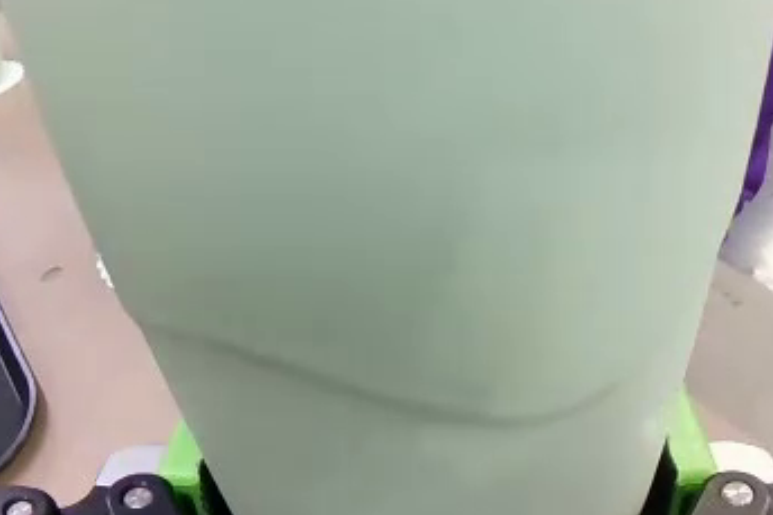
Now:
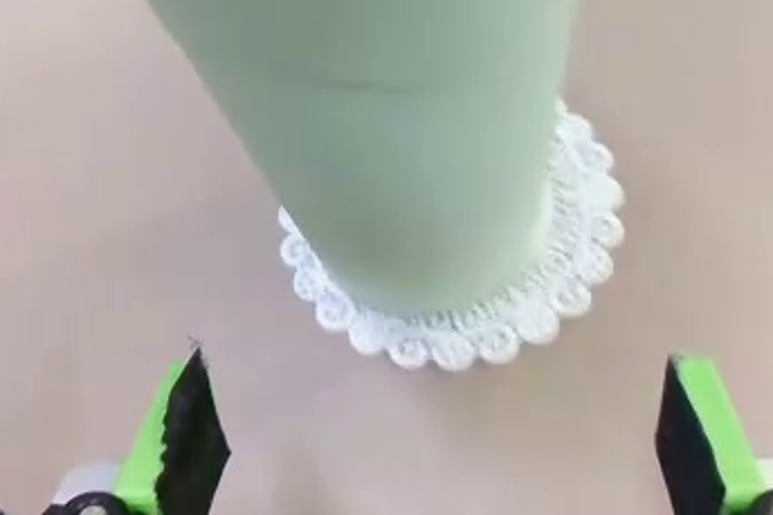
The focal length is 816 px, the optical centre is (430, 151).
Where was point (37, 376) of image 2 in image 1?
out of view
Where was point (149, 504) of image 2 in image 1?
on the gripper
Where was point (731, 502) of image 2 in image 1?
on the gripper
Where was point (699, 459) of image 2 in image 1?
on the gripper
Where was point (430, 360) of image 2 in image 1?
out of view
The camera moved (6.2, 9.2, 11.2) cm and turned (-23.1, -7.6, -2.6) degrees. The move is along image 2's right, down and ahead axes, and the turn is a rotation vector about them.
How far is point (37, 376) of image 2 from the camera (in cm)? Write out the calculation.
Same point in image 1: out of view, so can't triangulate
Depth by eye ≈ 21.5 cm
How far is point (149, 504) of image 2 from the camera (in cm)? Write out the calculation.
Same point in image 1: it moves with the camera, so can't triangulate
Depth by eye ≈ 9.6 cm
